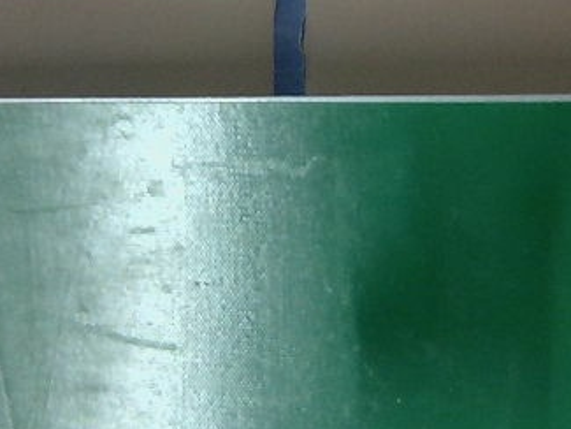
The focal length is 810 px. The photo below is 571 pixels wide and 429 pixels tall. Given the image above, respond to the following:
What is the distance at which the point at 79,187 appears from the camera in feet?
0.643

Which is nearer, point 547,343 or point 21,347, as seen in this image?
point 547,343

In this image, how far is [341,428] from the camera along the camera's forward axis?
0.184 m

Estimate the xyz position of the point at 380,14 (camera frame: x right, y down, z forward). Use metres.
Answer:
(0.028, -0.059, 0.237)

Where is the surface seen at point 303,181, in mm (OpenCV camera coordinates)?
(4, -7, 179)

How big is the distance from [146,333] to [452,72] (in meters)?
0.113

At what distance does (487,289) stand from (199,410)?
73 mm

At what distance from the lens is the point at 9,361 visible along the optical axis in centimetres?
20.8

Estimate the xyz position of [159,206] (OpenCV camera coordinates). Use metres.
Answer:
(-0.029, -0.002, 0.191)

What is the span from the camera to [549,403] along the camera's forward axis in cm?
17.0

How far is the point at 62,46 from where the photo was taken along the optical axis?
26.9 cm

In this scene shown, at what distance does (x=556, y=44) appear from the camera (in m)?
0.223

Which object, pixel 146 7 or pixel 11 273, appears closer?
pixel 11 273

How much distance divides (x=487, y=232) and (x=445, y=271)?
0.012 metres

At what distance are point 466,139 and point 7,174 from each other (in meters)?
0.109

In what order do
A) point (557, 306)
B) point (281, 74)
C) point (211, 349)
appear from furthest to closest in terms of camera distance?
1. point (281, 74)
2. point (211, 349)
3. point (557, 306)

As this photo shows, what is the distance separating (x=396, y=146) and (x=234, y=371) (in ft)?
0.211

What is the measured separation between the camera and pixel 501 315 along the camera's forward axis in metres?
0.171

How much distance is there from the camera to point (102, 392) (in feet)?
0.660

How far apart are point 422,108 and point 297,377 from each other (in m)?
0.067

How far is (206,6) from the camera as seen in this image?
0.830ft

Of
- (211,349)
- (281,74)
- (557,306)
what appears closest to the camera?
(557,306)

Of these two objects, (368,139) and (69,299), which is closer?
(368,139)
